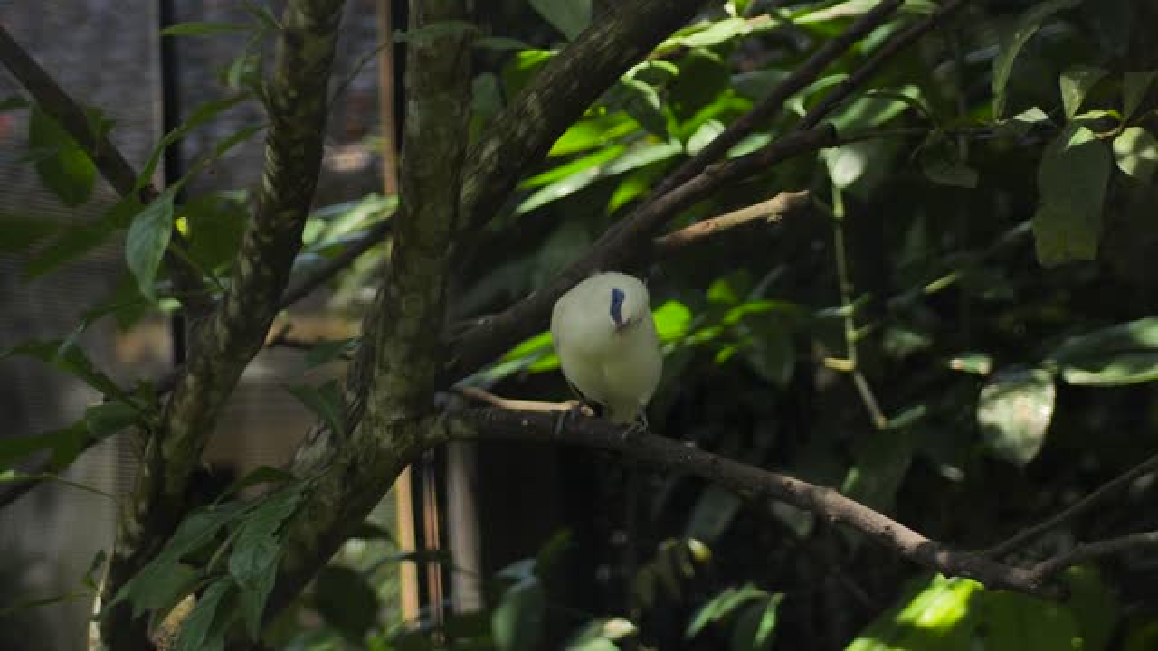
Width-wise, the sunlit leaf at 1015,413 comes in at 0.08 m.
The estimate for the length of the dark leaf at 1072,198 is 0.13 m.
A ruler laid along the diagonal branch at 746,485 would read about 0.53 m.
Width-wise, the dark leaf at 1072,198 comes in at 0.06 m.
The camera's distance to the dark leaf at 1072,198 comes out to 2.28 m.
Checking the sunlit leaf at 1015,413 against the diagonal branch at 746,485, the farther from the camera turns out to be the sunlit leaf.
